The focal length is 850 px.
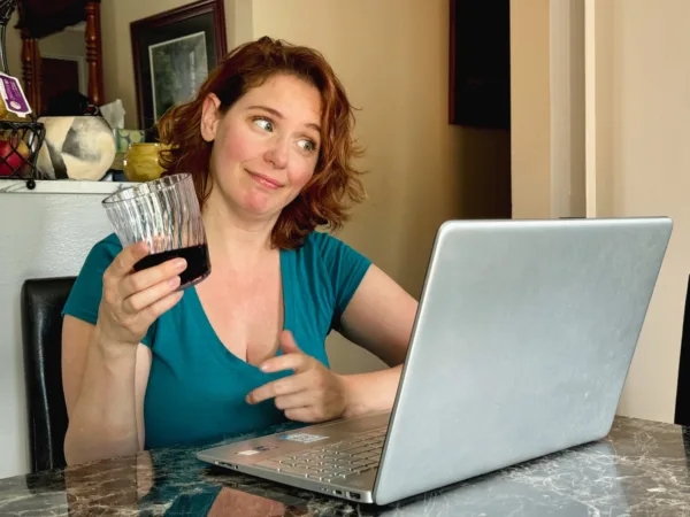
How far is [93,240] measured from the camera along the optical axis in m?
1.62

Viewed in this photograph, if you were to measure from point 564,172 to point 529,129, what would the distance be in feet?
0.51

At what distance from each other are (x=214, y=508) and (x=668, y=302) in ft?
5.66

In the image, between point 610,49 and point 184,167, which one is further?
point 610,49

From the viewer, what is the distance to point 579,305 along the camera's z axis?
80 cm

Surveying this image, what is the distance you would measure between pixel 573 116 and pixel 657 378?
748 millimetres

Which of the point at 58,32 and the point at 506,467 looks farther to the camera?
the point at 58,32

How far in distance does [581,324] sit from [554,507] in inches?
7.2

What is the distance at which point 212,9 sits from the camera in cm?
253

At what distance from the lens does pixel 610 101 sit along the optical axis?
2.29 metres

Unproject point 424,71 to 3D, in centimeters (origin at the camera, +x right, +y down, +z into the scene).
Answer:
(28, -65, 295)

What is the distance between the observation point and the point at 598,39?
230 cm

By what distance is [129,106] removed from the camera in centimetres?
297

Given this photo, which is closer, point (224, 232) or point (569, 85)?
point (224, 232)

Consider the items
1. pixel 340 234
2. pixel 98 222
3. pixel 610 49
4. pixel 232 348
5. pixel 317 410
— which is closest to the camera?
pixel 317 410

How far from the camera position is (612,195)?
2.29 metres

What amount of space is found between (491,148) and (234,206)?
1.96 meters

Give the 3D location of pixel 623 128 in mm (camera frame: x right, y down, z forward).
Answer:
(745, -349, 2260)

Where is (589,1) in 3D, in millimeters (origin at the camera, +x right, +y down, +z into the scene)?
(660, -694, 2283)

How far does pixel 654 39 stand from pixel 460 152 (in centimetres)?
100

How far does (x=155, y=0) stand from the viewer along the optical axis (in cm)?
277

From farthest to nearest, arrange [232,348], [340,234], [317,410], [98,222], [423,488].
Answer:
[340,234] → [98,222] → [232,348] → [317,410] → [423,488]

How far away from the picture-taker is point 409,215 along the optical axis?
2.90 meters
